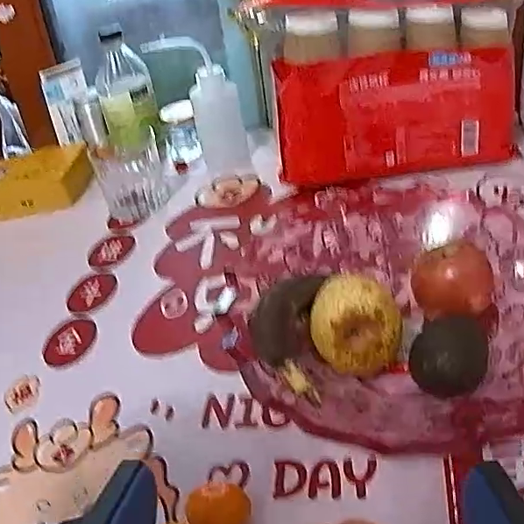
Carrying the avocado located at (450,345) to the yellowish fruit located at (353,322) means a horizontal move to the left in the frame.
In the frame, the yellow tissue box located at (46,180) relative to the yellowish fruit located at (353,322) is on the left.
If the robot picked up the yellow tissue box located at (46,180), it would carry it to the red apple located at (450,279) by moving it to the right in the frame.
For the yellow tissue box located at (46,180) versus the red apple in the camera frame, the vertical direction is up.
